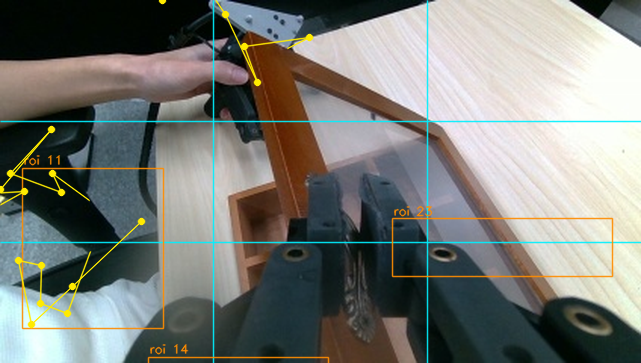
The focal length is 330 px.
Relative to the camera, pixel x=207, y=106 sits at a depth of 0.401m.
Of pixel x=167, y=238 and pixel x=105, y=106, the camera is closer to pixel x=167, y=238.
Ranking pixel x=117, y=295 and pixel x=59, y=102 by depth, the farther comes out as pixel x=117, y=295.
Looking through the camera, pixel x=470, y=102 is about 0.386m away.
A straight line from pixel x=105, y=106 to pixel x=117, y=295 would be 1.387m long.
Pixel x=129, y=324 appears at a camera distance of 0.362m.
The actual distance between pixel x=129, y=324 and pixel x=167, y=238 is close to 0.118m.
